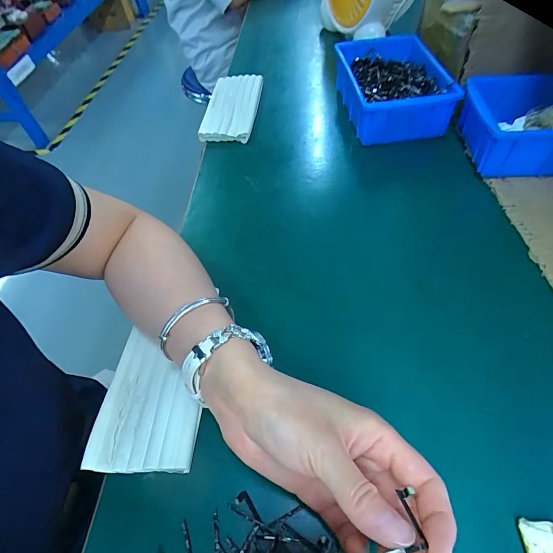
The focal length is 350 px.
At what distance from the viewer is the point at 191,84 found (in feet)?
4.670

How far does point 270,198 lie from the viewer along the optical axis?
458mm

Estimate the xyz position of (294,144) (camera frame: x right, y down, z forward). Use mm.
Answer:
(26, -189, 503)

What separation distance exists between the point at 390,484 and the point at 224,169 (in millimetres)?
424

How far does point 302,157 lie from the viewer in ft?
1.611

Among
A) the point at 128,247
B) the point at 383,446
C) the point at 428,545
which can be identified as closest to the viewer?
the point at 428,545

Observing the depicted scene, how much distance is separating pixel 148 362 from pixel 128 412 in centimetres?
4.4

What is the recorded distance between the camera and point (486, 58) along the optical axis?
1.472ft

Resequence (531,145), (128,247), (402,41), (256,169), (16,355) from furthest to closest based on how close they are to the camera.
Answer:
(402,41)
(256,169)
(531,145)
(128,247)
(16,355)

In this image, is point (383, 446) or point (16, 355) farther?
point (16, 355)

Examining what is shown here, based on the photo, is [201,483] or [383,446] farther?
[201,483]

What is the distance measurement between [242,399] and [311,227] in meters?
0.280

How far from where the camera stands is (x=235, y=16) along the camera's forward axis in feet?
3.395

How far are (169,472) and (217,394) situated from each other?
9.5cm

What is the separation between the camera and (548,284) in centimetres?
33.2

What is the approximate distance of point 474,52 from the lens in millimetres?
446

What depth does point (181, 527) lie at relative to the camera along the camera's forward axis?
244mm

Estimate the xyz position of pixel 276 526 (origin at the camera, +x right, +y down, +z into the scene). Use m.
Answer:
(0.000, 0.172, 0.239)

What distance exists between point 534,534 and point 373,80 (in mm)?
522

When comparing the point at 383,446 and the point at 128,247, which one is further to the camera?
the point at 128,247

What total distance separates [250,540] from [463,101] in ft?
1.741

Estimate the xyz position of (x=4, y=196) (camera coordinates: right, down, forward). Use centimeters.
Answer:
(-17.6, -5.2, 23.4)

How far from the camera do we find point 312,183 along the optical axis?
46.9 cm
